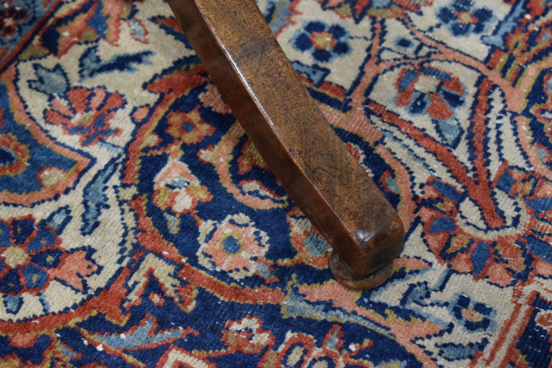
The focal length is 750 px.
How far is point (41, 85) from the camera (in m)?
0.624
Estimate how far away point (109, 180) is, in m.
0.581
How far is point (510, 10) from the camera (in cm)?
65.8
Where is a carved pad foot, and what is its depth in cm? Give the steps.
Position in the image: (355, 280)
Endpoints: (329, 268), (386, 280)
Size in pixels = sqrt((386 - 329)**2 + (280 - 268)**2) = 58 px
Real size ~ 4.0 cm
Depth = focal length * real size / size in pixels = 750 * 4.0 / 58 = 51.7 cm
